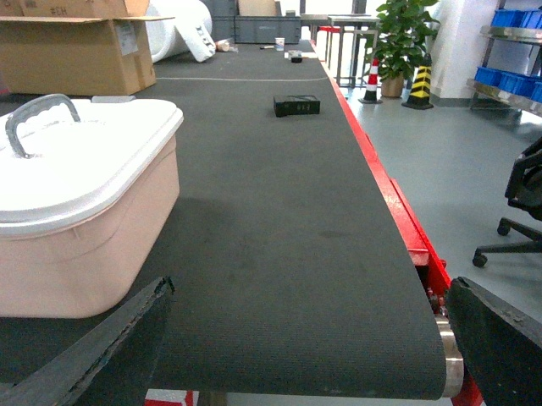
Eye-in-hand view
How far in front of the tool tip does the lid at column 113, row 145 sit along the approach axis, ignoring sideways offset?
27.1 centimeters
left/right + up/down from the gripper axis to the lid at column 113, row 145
left: 18.8 centimeters, then down: 5.2 centimeters
